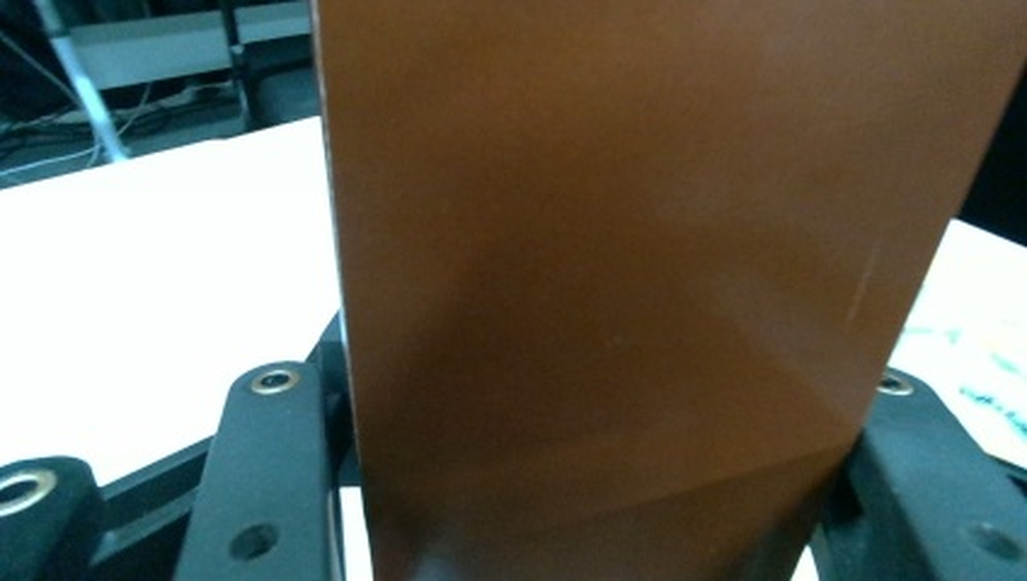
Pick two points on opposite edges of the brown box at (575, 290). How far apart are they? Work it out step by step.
Actual size ≈ 6.4 cm
Edges: (345, 290), (919, 290)
Apparent size = 919 - 345 = 574 px
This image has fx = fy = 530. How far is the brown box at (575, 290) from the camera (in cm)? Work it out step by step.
Depth = focal length * actual size / apparent size = 530 * 6.4 / 574 = 5.9 cm
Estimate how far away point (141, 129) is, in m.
1.614
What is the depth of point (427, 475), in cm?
6.7
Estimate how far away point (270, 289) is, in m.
0.288
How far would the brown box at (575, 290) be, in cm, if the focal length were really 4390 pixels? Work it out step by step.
Depth = focal length * actual size / apparent size = 4390 * 6.4 / 574 = 48.9 cm
